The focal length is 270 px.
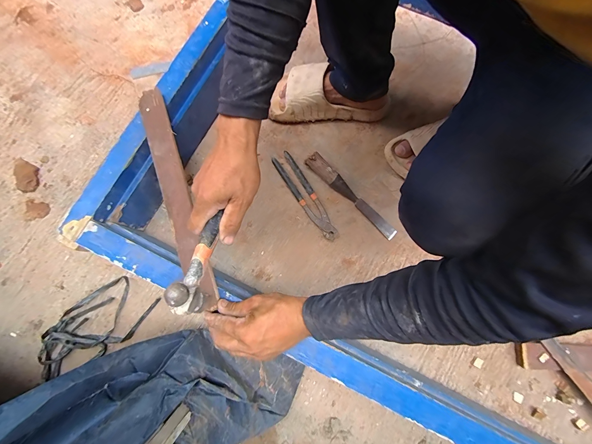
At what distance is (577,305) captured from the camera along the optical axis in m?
0.19

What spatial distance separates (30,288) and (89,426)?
36.0cm

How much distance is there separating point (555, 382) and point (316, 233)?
541mm

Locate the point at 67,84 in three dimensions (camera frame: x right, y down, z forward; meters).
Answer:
(-0.555, -0.333, 0.649)

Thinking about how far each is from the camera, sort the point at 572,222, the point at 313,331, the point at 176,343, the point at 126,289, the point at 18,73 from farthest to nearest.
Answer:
the point at 18,73 > the point at 126,289 > the point at 176,343 > the point at 313,331 > the point at 572,222

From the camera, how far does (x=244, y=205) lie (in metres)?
0.34

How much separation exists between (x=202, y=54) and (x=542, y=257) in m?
0.59

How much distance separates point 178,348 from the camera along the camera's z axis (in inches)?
17.42

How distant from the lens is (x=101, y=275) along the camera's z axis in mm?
552

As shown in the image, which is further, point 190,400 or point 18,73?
point 18,73

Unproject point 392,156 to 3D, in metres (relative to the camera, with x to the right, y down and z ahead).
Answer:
(0.213, -0.144, 0.590)

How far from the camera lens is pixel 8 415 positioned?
31.8cm

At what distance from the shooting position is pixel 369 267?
1.876 feet

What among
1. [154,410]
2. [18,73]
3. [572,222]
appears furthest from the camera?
[18,73]

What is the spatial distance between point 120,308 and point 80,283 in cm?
10.2

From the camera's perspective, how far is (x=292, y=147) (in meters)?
0.63

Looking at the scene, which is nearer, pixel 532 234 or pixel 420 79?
pixel 532 234

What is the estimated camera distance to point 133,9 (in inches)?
27.80

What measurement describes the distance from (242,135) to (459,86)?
61.0 cm

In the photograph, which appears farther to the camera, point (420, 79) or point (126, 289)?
point (420, 79)

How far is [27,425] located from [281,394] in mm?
353

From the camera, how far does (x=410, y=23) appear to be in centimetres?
69.1

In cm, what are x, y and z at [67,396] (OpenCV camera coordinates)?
(-29.9, 22.9, 35.1)
